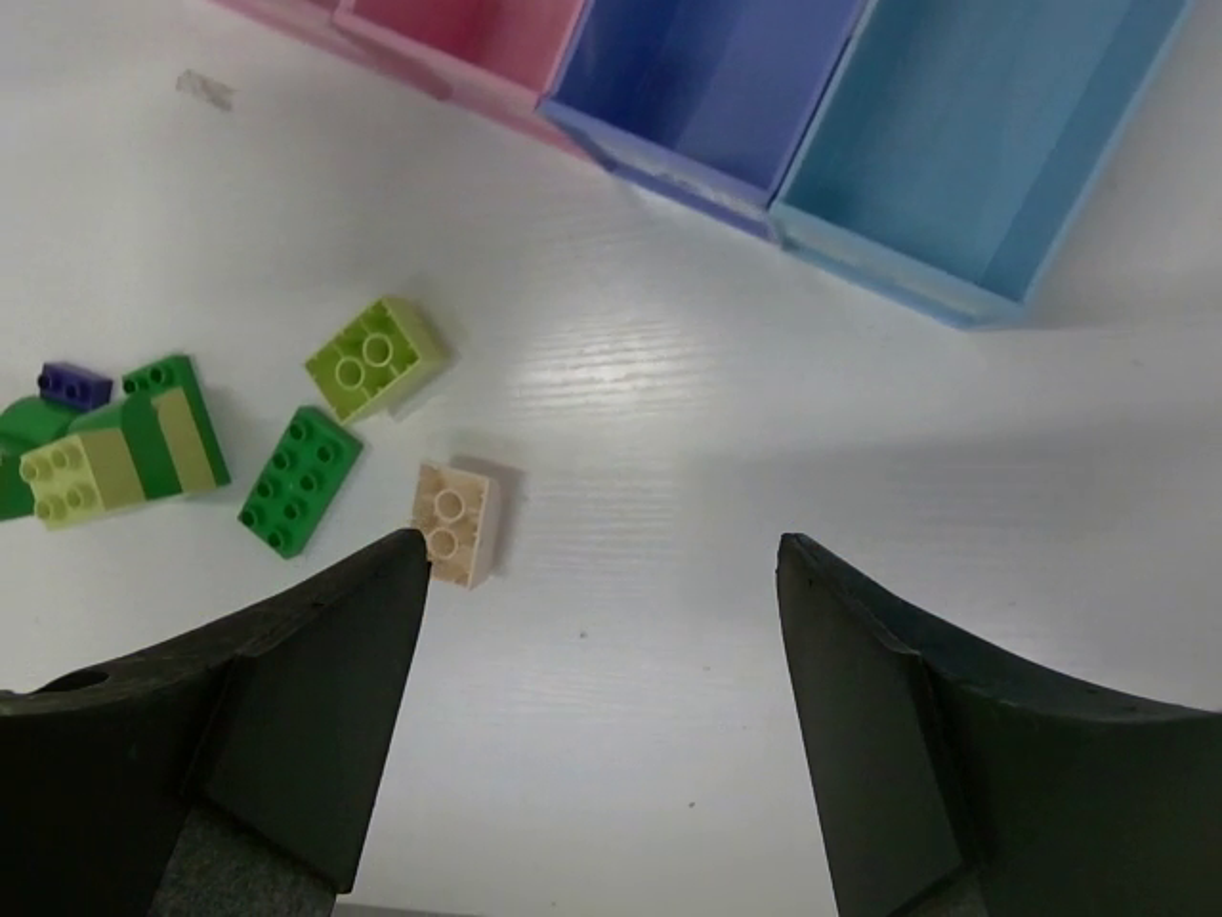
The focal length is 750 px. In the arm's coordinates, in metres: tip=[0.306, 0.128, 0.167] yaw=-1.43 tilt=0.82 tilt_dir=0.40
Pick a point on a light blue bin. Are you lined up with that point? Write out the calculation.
Light blue bin: at (969, 123)
Spot straight below the gripper: (716, 469)
Offset right in the picture ≈ 0.086 m
Offset up in the picture ≈ 0.123 m
Picture right, in the arm's axes = (cos(yaw), sin(yaw)) = (cos(-1.43), sin(-1.43)) = (0.140, -0.990)
Picture up, in the arm's axes = (-sin(yaw), cos(yaw)) = (0.990, 0.140)
Move = offset right * picture right + offset up * picture up = 0.086 * (0.140, -0.990) + 0.123 * (0.990, 0.140) = (0.134, -0.068) m
Target = tip + move = (0.306, 0.128) + (0.134, -0.068) = (0.440, 0.060) m
Length of the move = sqrt(0.134^2 + (-0.068)^2) = 0.150 m
Lined up (within 0.02 m)? 0.150 >= 0.02, so no
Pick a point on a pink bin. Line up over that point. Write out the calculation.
Pink bin: at (493, 52)
Spot straight below the gripper: (716, 469)
Offset right in the picture ≈ -0.088 m
Offset up in the picture ≈ 0.163 m
Picture right, in the arm's axes = (cos(yaw), sin(yaw)) = (cos(-1.43), sin(-1.43)) = (0.140, -0.990)
Picture up, in the arm's axes = (-sin(yaw), cos(yaw)) = (0.990, 0.140)
Move = offset right * picture right + offset up * picture up = -0.088 * (0.140, -0.990) + 0.163 * (0.990, 0.140) = (0.149, 0.110) m
Target = tip + move = (0.306, 0.128) + (0.149, 0.110) = (0.455, 0.238) m
Length of the move = sqrt(0.149^2 + 0.110^2) = 0.185 m
Already lined up (within 0.02 m)? 0.185 >= 0.02, so no
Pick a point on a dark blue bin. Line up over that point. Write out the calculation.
Dark blue bin: at (694, 96)
Spot straight below the gripper: (716, 469)
Offset right in the picture ≈ -0.008 m
Offset up in the picture ≈ 0.140 m
Picture right, in the arm's axes = (cos(yaw), sin(yaw)) = (cos(-1.43), sin(-1.43)) = (0.140, -0.990)
Picture up, in the arm's axes = (-sin(yaw), cos(yaw)) = (0.990, 0.140)
Move = offset right * picture right + offset up * picture up = -0.008 * (0.140, -0.990) + 0.140 * (0.990, 0.140) = (0.137, 0.028) m
Target = tip + move = (0.306, 0.128) + (0.137, 0.028) = (0.443, 0.156) m
Length of the move = sqrt(0.137^2 + 0.028^2) = 0.140 m
Already lined up (within 0.02 m)? 0.140 >= 0.02, so no
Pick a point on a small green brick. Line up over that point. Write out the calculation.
Small green brick: at (308, 469)
Spot straight below the gripper: (716, 469)
Offset right in the picture ≈ -0.176 m
Offset up in the picture ≈ -0.004 m
Picture right, in the arm's axes = (cos(yaw), sin(yaw)) = (cos(-1.43), sin(-1.43)) = (0.140, -0.990)
Picture up, in the arm's axes = (-sin(yaw), cos(yaw)) = (0.990, 0.140)
Move = offset right * picture right + offset up * picture up = -0.176 * (0.140, -0.990) + (-0.004) * (0.990, 0.140) = (-0.029, 0.174) m
Target = tip + move = (0.306, 0.128) + (-0.029, 0.174) = (0.277, 0.302) m
Length of the move = sqrt((-0.029)^2 + 0.174^2) = 0.176 m
Already lined up (within 0.02 m)? 0.176 >= 0.02, so no
